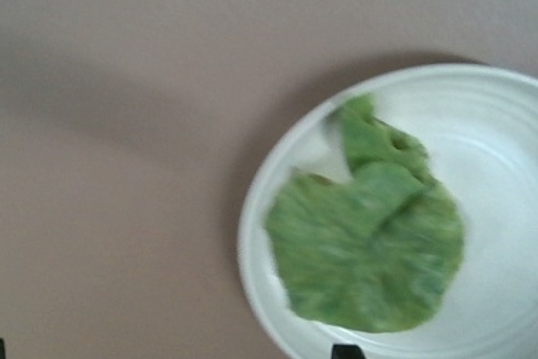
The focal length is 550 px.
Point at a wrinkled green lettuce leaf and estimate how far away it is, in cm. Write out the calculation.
Position in the image: (367, 247)
Opposite edges: (293, 177), (445, 287)
Size in pixels = sqrt((445 - 293)^2 + (287 - 177)^2) = 188 px
Physical size ≈ 10.5 cm
Distance = focal length * physical size / size in pixels = 550 * 10.5 / 188 = 30.7 cm
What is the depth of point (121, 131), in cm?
31.1
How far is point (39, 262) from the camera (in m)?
0.35
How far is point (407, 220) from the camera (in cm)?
28.4
